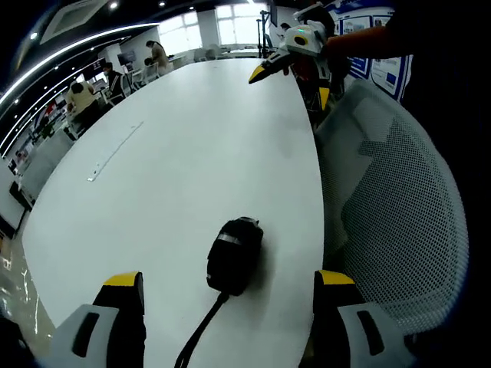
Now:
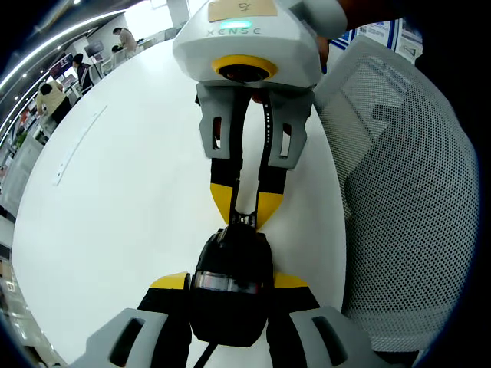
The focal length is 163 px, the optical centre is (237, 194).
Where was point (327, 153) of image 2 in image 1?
[320, 181]
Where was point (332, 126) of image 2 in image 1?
[329, 159]
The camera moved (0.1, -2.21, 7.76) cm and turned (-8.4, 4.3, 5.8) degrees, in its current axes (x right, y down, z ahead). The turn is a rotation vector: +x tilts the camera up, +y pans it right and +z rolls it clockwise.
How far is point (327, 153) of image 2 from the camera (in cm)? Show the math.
Match in image 1: (320, 181)
Lens distortion: too large to triangulate
Depth by eye ≈ 19.8 cm
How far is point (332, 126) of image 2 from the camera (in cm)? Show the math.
Match in image 1: (329, 159)
Lens distortion: too large to triangulate
Depth by eye ≈ 23.4 cm
